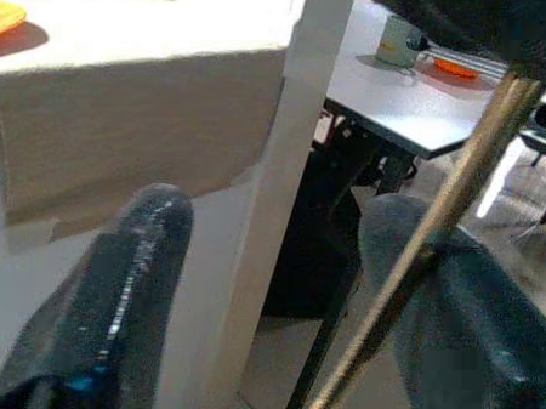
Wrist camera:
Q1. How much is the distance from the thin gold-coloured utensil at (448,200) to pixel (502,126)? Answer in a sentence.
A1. Going straight from the thin gold-coloured utensil at (448,200) to pixel (502,126) covers 13 mm.

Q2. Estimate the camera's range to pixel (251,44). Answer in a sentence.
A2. Pixel (251,44) has a depth from the camera of 517 mm.

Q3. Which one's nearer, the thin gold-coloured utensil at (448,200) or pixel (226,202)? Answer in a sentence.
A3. Looking at the thin gold-coloured utensil at (448,200) and pixel (226,202), the camera sits closer to the thin gold-coloured utensil at (448,200).

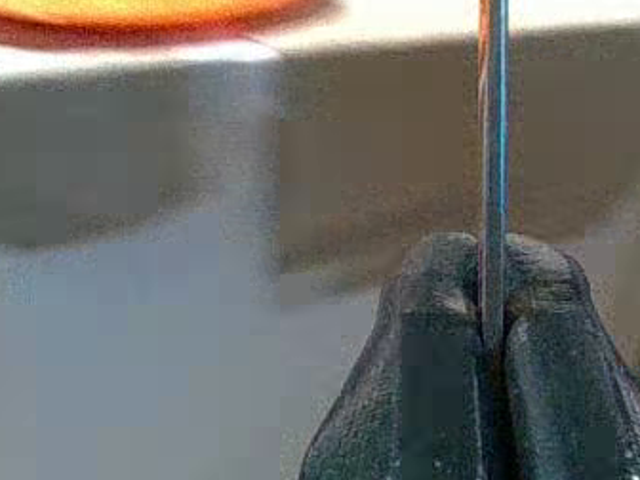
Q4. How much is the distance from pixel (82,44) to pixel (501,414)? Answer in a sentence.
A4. Going straight from pixel (82,44) to pixel (501,414) covers 369 mm.

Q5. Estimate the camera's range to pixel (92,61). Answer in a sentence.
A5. Pixel (92,61) has a depth from the camera of 376 mm.

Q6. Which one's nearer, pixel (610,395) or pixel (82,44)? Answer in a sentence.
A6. Looking at pixel (610,395) and pixel (82,44), the camera sits closer to pixel (610,395).

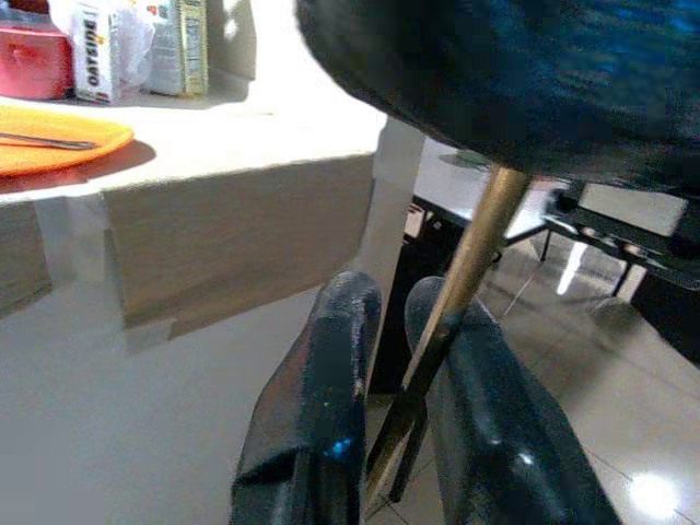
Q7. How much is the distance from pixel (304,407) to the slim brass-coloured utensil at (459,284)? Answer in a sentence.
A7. Going straight from pixel (304,407) to the slim brass-coloured utensil at (459,284) covers 30 mm.

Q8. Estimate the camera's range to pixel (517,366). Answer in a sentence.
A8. Pixel (517,366) has a depth from the camera of 65 mm.

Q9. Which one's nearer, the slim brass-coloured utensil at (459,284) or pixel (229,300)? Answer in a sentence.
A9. Looking at the slim brass-coloured utensil at (459,284) and pixel (229,300), the camera sits closer to the slim brass-coloured utensil at (459,284).

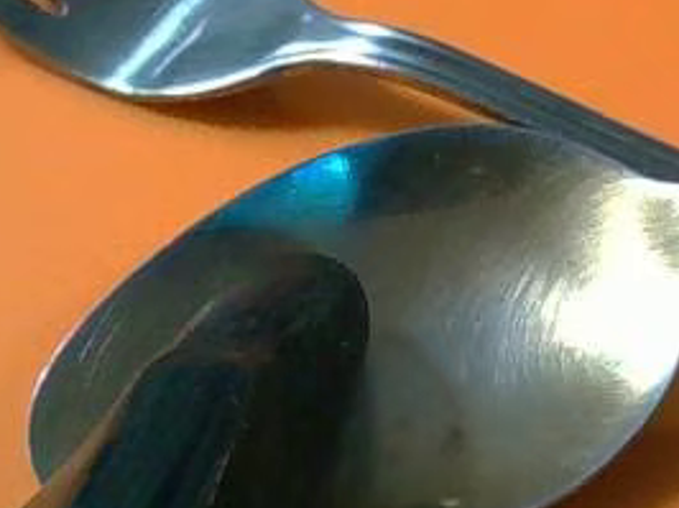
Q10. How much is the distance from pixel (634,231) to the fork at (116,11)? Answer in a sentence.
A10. Going straight from pixel (634,231) to the fork at (116,11) covers 69 mm.

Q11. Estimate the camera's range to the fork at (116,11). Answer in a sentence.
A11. The fork at (116,11) has a depth from the camera of 133 mm.

